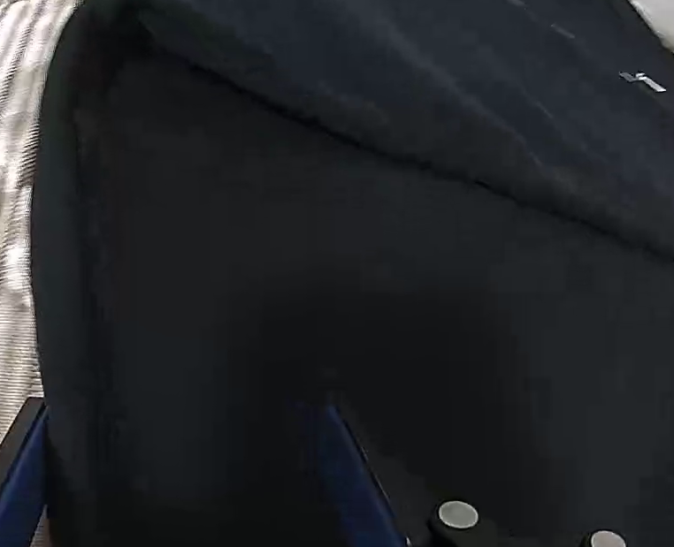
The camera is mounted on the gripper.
* **less depth (point x=50, y=449 vs point x=237, y=310):** point x=50, y=449
* **point x=50, y=449 / point x=83, y=528 distance (millimetres):** 19
* **depth to point x=93, y=328 (millimetres):** 121
